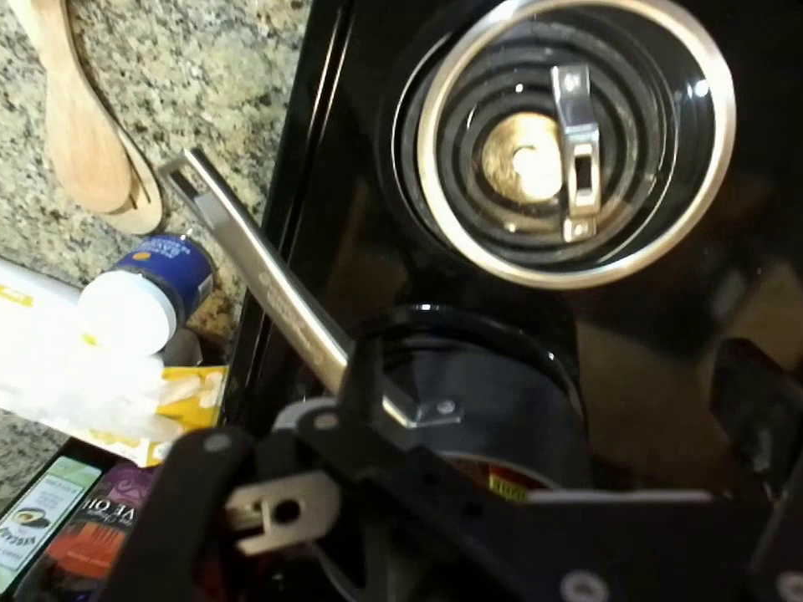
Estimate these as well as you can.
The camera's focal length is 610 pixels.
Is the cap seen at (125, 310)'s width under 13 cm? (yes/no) Yes
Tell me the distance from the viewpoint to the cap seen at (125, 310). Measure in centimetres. ~43.3 cm
